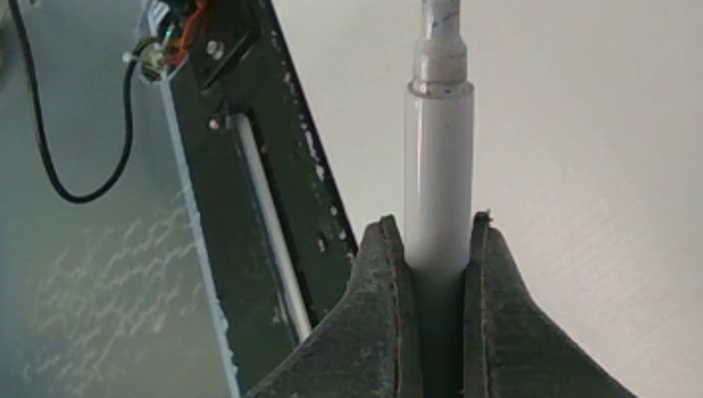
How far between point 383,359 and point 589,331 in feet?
0.996

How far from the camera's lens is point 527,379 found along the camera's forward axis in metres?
0.083

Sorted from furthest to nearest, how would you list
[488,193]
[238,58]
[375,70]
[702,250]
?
[238,58] → [375,70] → [488,193] → [702,250]

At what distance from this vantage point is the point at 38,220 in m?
0.824

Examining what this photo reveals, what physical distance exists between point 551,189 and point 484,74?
0.081 metres

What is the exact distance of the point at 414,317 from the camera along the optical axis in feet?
0.345

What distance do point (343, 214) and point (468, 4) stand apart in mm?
144

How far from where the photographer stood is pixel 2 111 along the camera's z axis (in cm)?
95.2

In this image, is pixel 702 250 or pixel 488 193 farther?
pixel 488 193

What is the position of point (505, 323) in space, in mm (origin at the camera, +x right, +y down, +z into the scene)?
(18, 14, 99)

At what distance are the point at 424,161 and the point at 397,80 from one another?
1.299 ft

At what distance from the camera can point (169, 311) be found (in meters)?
0.626

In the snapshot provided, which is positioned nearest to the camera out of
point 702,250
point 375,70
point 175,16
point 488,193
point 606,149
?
point 702,250

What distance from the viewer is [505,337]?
0.095m

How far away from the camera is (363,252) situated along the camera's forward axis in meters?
0.128

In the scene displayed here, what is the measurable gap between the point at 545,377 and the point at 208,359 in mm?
516

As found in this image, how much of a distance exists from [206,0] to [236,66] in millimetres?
70

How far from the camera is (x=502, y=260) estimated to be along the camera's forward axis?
123 mm

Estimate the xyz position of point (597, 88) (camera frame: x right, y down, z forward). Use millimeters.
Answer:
(117, -53, 393)

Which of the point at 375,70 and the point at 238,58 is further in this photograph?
the point at 238,58

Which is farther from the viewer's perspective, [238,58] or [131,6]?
[131,6]

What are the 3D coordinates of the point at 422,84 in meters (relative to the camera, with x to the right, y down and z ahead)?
(0.009, -0.014, 0.105)

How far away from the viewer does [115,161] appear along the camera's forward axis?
2.420 feet
